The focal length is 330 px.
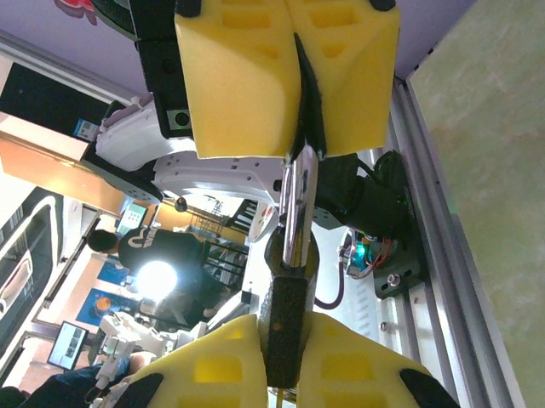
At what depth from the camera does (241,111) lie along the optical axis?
7.0cm

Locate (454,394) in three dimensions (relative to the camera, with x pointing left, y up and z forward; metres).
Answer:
(-0.142, -0.150, 0.259)

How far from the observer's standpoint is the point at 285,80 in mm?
63

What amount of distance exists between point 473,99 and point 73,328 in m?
3.44

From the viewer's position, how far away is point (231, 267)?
3484 mm

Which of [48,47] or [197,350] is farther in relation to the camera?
[48,47]

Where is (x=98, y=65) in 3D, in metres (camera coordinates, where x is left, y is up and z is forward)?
(0.354, 0.278, 0.658)

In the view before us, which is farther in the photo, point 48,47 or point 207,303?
point 207,303

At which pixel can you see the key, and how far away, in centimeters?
[284,327], 7.8 centimeters

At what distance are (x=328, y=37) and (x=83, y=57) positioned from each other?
2.442 ft

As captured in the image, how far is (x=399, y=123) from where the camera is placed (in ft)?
1.60

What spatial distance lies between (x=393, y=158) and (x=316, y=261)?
15.34 inches

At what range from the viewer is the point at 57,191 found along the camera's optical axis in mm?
3764

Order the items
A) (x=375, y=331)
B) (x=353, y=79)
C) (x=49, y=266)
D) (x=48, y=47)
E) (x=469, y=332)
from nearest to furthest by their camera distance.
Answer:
(x=353, y=79) < (x=469, y=332) < (x=375, y=331) < (x=48, y=47) < (x=49, y=266)

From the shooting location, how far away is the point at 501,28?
367 mm

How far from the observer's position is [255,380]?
68 mm

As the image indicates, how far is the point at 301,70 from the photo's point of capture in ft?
0.21

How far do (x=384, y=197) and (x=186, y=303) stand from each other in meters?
3.19
